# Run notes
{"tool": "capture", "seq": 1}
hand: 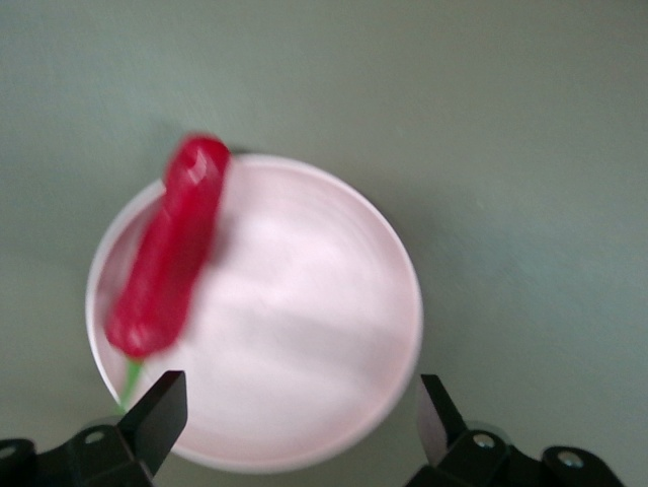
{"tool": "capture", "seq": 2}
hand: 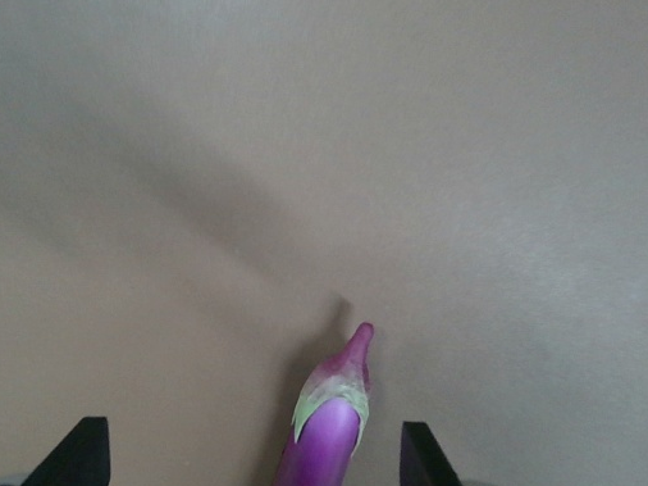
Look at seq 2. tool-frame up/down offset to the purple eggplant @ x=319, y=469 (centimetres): down 5.0
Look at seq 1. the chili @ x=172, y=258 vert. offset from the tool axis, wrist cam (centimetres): up 5.3
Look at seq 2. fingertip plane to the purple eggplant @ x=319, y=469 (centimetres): 8.3
